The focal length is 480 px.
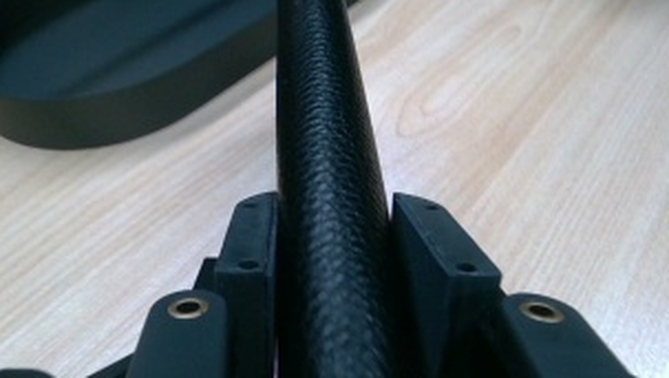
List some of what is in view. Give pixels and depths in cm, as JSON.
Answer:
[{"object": "black oval tray", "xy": [20, 116], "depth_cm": 20.9}, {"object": "case", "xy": [327, 140], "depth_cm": 11.0}]

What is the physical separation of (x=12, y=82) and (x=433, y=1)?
264mm

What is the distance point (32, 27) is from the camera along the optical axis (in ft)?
0.95

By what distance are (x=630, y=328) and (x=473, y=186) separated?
0.253ft

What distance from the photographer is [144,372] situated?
5.6cm

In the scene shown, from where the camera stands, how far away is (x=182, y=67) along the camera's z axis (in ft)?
0.73

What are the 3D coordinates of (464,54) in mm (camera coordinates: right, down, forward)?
(73, -76, 283)

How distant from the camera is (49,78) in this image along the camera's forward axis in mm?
263

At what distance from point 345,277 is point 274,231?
17 mm

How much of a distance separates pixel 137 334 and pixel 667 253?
7.92 inches

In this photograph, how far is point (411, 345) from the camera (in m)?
0.08

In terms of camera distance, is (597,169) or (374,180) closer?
(374,180)

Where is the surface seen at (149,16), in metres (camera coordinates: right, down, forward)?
(-0.122, -0.114, 0.309)

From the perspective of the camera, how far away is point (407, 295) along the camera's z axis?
89 millimetres

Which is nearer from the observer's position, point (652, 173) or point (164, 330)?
point (164, 330)

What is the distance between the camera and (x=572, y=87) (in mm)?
264

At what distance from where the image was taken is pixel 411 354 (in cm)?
8.2

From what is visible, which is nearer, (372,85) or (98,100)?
(98,100)
